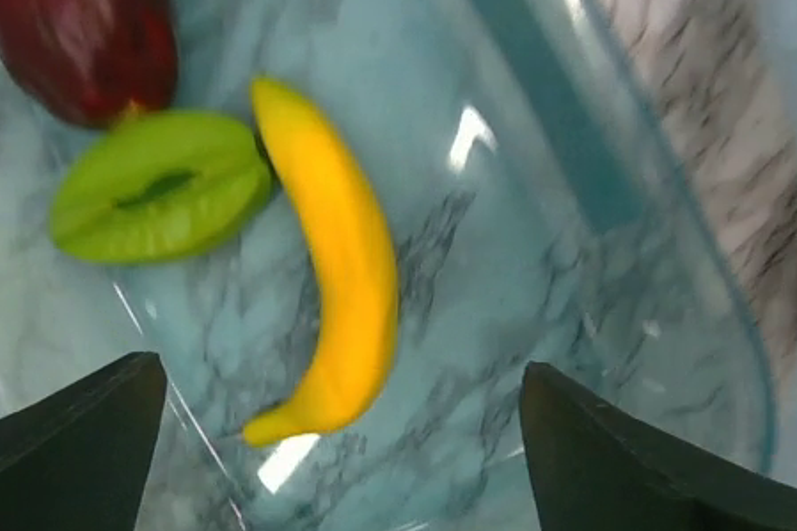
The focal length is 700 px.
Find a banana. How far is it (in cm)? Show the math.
Position in the image: (345, 226)
Edge pixels: (319, 432), (327, 119)
Apparent span = √((327 − 319)² + (432 − 119)²) = 313 px
Real span ≈ 13.1 cm
Distance from the camera = focal length × real span / apparent span = 700 × 13.1 / 313 = 29.3 cm
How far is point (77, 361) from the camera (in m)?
0.331
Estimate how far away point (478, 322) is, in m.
0.316
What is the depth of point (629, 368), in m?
0.312
